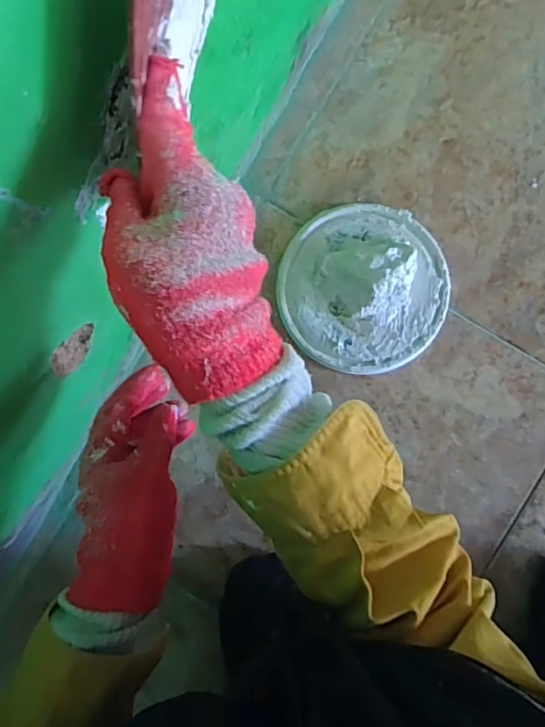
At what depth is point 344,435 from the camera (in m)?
0.276

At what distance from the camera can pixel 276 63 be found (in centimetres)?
50.1

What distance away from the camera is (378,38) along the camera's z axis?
0.583 meters

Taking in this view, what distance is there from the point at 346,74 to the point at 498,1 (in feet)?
0.595

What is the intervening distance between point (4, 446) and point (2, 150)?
9.53 inches

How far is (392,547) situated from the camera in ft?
0.959

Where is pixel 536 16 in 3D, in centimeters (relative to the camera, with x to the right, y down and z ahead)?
(28.4, -37.3, 57.6)

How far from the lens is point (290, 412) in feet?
0.932

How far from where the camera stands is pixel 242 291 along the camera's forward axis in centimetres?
26.3

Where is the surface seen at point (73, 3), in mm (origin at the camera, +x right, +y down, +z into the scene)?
(-89, -160, 238)

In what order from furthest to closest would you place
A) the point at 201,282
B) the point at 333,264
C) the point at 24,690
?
the point at 333,264
the point at 24,690
the point at 201,282

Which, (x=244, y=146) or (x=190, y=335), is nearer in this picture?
(x=190, y=335)

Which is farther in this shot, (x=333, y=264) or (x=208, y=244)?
(x=333, y=264)

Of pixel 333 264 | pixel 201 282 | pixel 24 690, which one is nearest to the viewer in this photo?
pixel 201 282

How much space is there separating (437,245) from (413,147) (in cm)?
11.4

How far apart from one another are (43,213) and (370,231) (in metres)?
0.356

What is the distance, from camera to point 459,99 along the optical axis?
0.576m

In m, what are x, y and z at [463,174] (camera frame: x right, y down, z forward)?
(0.204, -0.202, 0.573)

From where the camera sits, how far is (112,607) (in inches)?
12.98

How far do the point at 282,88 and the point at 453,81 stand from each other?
0.186 m

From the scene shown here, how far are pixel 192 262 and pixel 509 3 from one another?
56.3 cm

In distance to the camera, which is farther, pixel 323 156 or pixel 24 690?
pixel 323 156

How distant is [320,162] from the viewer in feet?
1.915
